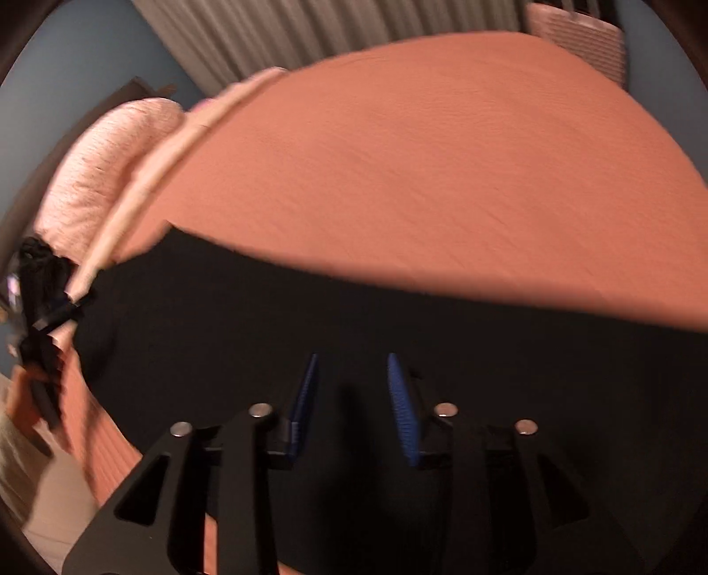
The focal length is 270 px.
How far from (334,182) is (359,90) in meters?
0.353

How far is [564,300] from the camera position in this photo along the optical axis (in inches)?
5.88

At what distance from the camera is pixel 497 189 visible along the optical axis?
21.5cm

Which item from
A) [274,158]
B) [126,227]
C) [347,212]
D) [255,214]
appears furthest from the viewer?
[126,227]

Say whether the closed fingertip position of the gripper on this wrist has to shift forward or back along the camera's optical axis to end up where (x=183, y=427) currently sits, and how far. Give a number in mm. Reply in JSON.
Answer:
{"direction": "back", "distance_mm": 63}

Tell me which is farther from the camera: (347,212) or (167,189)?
(167,189)

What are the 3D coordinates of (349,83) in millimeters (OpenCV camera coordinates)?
(-7, -499, 520)

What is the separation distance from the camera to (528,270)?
0.561ft

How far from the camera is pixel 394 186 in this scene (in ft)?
0.851

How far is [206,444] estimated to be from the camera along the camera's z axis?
6.5cm

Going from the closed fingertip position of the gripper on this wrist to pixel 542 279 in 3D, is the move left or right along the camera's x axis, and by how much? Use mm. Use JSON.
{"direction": "right", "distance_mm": 137}

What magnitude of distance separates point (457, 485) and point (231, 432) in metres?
0.065

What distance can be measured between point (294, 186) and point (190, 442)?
0.316 m

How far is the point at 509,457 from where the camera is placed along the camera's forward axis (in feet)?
0.197

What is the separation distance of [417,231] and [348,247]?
0.061 m

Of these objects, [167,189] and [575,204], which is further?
[167,189]

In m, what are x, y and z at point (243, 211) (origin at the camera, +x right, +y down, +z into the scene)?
(-0.148, -0.106, 0.337)

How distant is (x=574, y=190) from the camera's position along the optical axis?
7.28 inches

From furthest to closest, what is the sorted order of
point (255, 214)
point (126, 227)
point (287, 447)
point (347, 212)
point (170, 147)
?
1. point (170, 147)
2. point (126, 227)
3. point (255, 214)
4. point (347, 212)
5. point (287, 447)

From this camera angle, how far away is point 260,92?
2.835 feet

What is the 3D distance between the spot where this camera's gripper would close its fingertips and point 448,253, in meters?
0.120

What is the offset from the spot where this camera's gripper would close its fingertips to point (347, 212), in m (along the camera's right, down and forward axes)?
(-0.007, -0.112, 0.132)

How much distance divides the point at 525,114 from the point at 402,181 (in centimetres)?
23.6

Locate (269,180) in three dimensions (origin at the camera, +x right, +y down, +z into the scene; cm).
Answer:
(-12.0, -15.9, 35.8)

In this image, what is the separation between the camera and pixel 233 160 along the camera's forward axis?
0.467 meters

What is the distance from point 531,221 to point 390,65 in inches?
25.56

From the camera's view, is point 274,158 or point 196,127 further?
point 196,127
